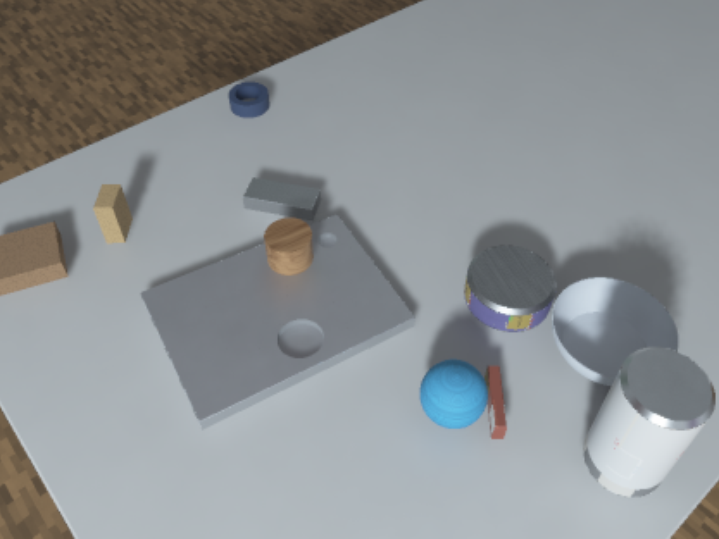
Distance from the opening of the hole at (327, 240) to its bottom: 0.007 m
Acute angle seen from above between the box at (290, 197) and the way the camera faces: 76 deg
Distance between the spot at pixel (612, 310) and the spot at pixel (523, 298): 0.095 m
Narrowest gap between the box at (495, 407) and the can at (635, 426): 0.065 m
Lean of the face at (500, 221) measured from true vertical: 90 deg
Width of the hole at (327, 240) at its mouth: 0.020 m
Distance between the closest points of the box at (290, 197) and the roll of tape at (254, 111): 0.127 m
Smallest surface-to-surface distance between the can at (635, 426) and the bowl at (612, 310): 0.018 m
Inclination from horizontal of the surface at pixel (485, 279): 0 deg
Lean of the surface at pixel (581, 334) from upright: 90 deg
